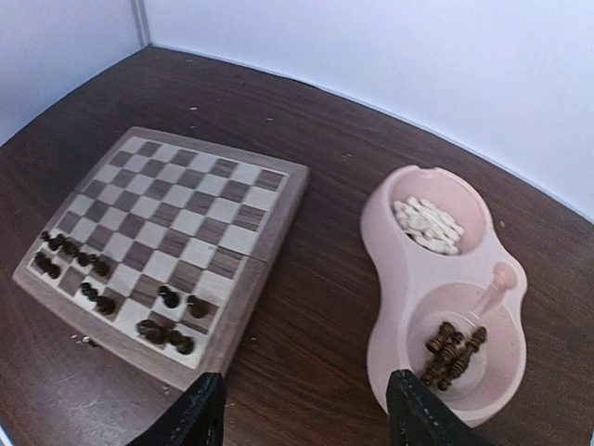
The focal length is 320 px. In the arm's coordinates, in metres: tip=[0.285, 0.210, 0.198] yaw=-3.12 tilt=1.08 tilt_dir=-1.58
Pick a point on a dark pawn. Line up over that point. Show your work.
Dark pawn: pixel (170, 297)
Going straight down, the gripper lands at: (296, 415)
Gap right in the picture ≈ -0.114 m
Gap up in the picture ≈ 0.092 m
Picture right, in the arm's axes = (cos(yaw), sin(yaw)) = (cos(-3.12), sin(-3.12)) = (-1.000, -0.022)
Picture up, in the arm's axes = (-sin(yaw), cos(yaw)) = (0.022, -1.000)
Move = gap right × picture right + gap up × picture up = -0.114 × (-1.000, -0.022) + 0.092 × (0.022, -1.000) = (0.116, -0.089) m
New position = tip + move = (0.285, 0.210) + (0.116, -0.089) = (0.401, 0.121) m
Length of the move = √(0.116² + (-0.089)²) = 0.146 m
Already lined up (within 0.02 m)? 0.146 ≥ 0.02, so no
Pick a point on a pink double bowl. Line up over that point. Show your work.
Pink double bowl: pixel (473, 288)
Going straight down, the gripper lands at: (296, 415)
Gap right in the picture ≈ 0.172 m
Gap up in the picture ≈ 0.101 m
Picture right, in the arm's axes = (cos(yaw), sin(yaw)) = (cos(-3.12), sin(-3.12)) = (-1.000, -0.022)
Picture up, in the arm's axes = (-sin(yaw), cos(yaw)) = (0.022, -1.000)
Move = gap right × picture right + gap up × picture up = 0.172 × (-1.000, -0.022) + 0.101 × (0.022, -1.000) = (-0.170, -0.105) m
New position = tip + move = (0.285, 0.210) + (-0.170, -0.105) = (0.115, 0.105) m
Length of the move = √((-0.170)² + (-0.105)²) = 0.200 m
Already lined up (within 0.02 m)? 0.200 ≥ 0.02, so no
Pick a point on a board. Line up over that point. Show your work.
Board: pixel (190, 216)
Going straight down, the gripper lands at: (296, 415)
Gap right in the picture ≈ -0.118 m
Gap up in the picture ≈ 0.197 m
Picture right, in the arm's axes = (cos(yaw), sin(yaw)) = (cos(-3.12), sin(-3.12)) = (-1.000, -0.022)
Picture up, in the arm's axes = (-sin(yaw), cos(yaw)) = (0.022, -1.000)
Move = gap right × picture right + gap up × picture up = -0.118 × (-1.000, -0.022) + 0.197 × (0.022, -1.000) = (0.122, -0.194) m
New position = tip + move = (0.285, 0.210) + (0.122, -0.194) = (0.407, 0.016) m
Length of the move = √(0.122² + (-0.194)²) = 0.229 m
Already lined up (within 0.02 m)? 0.229 ≥ 0.02, so no
